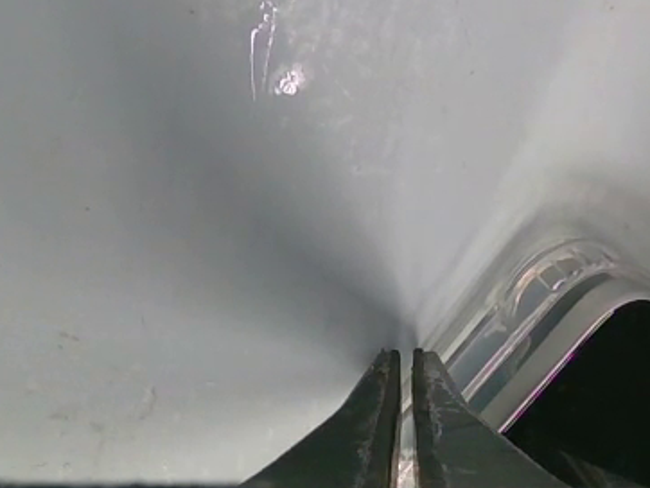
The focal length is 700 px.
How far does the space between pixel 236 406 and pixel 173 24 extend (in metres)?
0.074

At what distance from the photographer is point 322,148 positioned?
0.118 m

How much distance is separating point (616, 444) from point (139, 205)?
0.412 ft

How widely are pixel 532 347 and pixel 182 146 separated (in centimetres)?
8.3

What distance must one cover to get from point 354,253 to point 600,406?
0.239 ft

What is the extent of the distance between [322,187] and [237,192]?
14 mm

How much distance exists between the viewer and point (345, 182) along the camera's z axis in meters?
0.123

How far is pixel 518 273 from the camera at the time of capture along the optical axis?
0.474ft

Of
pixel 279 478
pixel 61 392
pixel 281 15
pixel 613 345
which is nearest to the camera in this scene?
pixel 279 478

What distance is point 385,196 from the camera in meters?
0.127

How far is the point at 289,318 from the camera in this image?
5.26 inches

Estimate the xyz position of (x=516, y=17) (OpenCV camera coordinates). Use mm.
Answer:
(32, -39, 117)

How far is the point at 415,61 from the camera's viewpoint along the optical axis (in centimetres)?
11.6

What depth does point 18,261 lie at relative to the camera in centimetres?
11.2

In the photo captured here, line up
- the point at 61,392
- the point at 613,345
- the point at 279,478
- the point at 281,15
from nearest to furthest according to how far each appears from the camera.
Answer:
the point at 279,478 < the point at 281,15 < the point at 61,392 < the point at 613,345

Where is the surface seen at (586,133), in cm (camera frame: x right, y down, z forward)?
(5.2, -2.2, 13.4)

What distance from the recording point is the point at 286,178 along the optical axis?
0.119m

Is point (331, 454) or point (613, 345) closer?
point (331, 454)

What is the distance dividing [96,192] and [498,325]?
0.083 metres

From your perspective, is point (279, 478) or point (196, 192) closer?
point (279, 478)

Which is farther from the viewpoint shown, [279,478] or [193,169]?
[193,169]

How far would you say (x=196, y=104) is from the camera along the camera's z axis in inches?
4.26

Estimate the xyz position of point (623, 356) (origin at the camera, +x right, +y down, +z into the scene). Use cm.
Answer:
(6.7, 2.5, 14.9)
